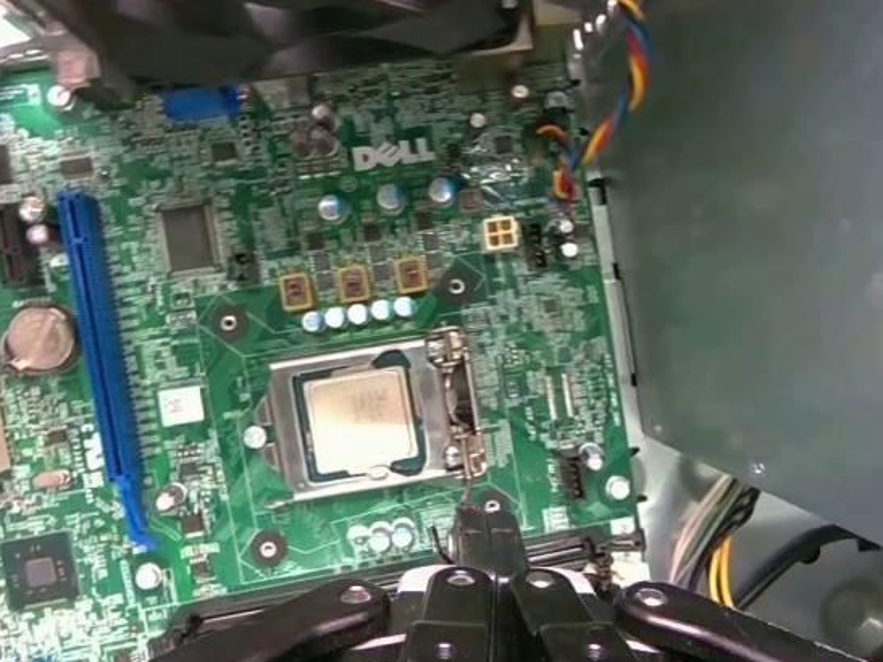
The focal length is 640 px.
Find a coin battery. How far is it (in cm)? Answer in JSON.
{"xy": [37, 339], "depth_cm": 19.7}
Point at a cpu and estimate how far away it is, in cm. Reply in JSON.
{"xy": [359, 423], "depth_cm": 20.5}
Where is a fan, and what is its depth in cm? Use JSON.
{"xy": [315, 0], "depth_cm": 12.6}
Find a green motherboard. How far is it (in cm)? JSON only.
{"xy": [202, 323], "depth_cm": 20.7}
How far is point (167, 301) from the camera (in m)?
0.206
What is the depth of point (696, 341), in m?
0.177
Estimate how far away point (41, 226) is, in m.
0.191
